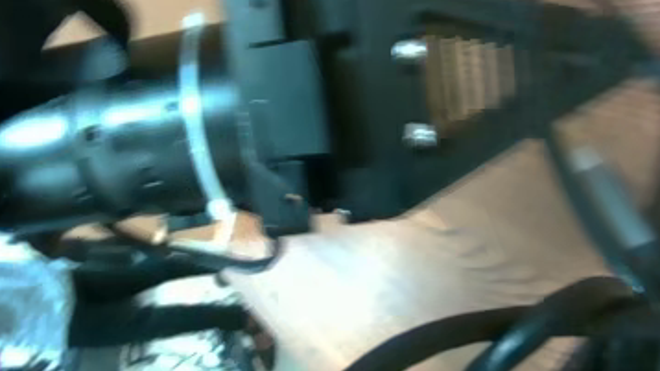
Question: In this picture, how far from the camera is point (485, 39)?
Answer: 0.166 m

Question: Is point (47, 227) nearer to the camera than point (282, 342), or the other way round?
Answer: point (47, 227)

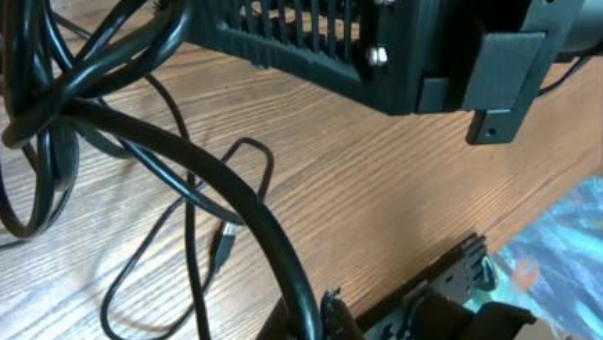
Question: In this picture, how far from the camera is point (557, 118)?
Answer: 0.710 m

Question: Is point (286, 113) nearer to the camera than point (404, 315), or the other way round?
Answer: point (286, 113)

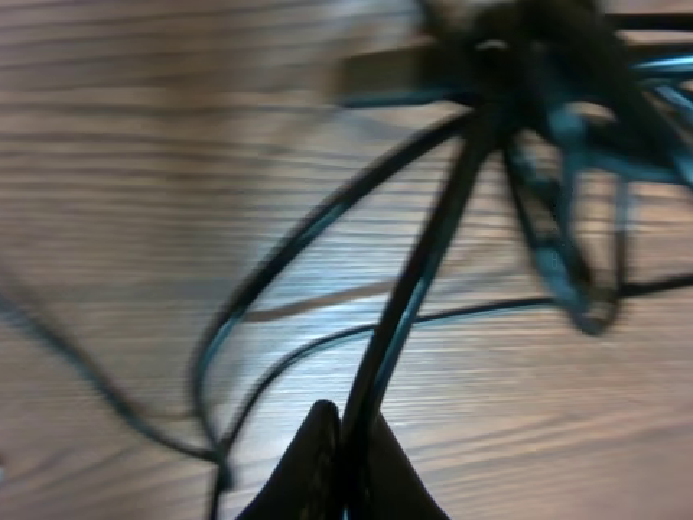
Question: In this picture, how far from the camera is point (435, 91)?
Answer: 0.158 m

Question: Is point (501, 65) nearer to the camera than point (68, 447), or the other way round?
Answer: point (501, 65)

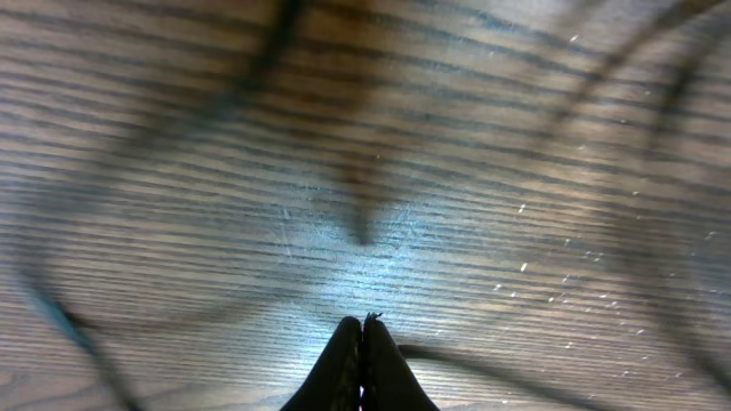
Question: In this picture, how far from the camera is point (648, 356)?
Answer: 0.142 m

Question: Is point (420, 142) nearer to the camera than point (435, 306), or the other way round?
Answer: point (420, 142)

